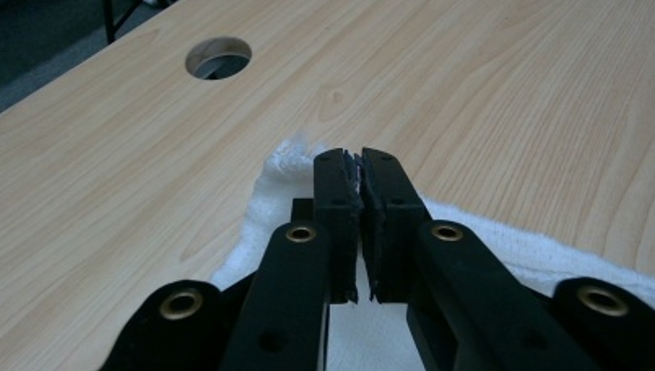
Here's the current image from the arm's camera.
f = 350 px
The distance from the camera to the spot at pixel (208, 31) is 10.9 in.
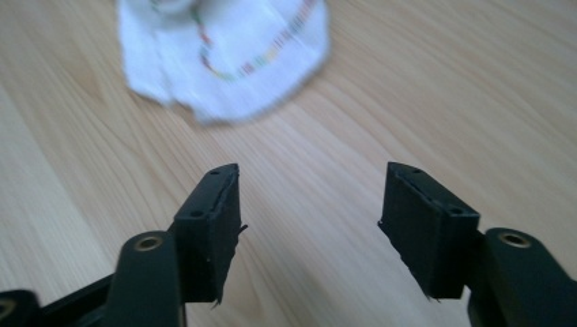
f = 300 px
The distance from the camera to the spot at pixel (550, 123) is 8.1 in.
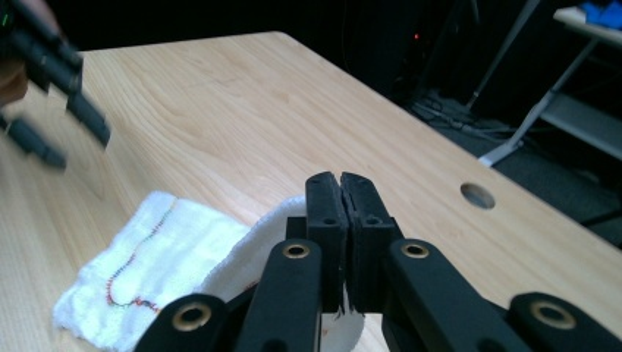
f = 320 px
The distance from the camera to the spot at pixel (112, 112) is 16.1 in.
